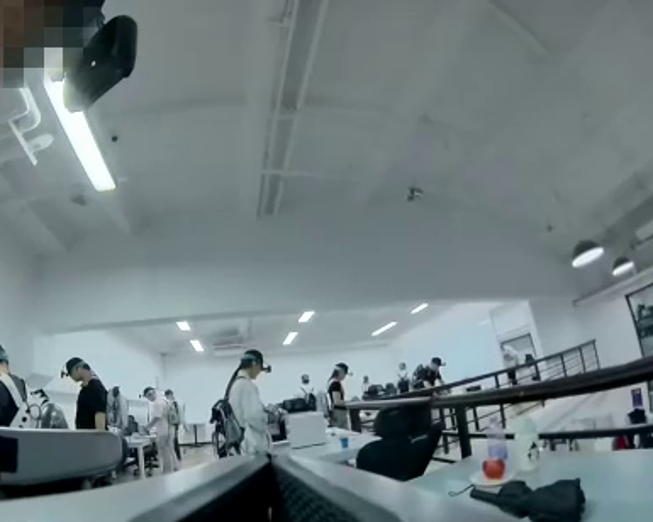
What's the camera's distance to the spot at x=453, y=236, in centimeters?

423 centimeters.

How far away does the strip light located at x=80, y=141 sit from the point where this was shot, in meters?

1.27 meters.

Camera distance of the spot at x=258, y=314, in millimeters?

2835 millimeters.

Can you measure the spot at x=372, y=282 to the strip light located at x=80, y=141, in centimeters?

334 centimeters.

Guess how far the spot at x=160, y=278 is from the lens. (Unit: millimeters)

2589 millimeters.

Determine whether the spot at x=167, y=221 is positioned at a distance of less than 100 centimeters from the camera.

No.

